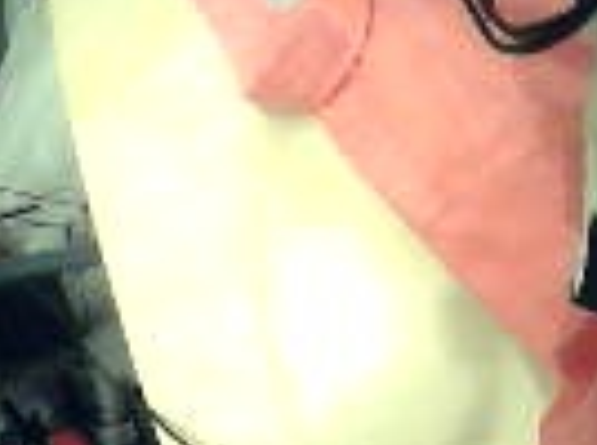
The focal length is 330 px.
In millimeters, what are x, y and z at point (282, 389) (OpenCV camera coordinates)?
(-8, 122, 228)

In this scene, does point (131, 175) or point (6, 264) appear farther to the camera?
point (6, 264)

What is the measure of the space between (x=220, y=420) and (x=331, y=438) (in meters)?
0.11

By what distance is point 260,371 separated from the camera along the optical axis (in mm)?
236

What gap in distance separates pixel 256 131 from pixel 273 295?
0.12m

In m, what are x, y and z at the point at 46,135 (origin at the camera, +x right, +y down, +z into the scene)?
(-1.380, -0.631, 1.668)

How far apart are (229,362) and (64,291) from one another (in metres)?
1.88

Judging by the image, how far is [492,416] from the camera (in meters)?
0.17

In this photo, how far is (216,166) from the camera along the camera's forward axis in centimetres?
25.3

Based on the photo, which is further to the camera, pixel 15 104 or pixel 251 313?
pixel 15 104

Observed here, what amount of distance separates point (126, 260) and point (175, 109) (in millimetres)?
147

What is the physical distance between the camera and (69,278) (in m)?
1.58

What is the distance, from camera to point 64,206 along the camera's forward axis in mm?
1570

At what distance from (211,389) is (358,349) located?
13.8 cm

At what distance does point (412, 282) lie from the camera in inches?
7.80

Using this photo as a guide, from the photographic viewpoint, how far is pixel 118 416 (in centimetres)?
140.3

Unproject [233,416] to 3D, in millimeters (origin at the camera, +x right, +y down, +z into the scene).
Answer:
(-50, 161, 245)

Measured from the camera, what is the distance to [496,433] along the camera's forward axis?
169 mm

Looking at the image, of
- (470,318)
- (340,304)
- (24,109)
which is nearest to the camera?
(470,318)

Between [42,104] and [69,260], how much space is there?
134.8 centimetres

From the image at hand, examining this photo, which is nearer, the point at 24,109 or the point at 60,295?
the point at 60,295

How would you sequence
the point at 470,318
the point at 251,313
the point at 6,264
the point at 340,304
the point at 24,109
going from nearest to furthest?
the point at 470,318 → the point at 340,304 → the point at 251,313 → the point at 6,264 → the point at 24,109

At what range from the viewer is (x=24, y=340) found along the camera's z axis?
1.40 meters
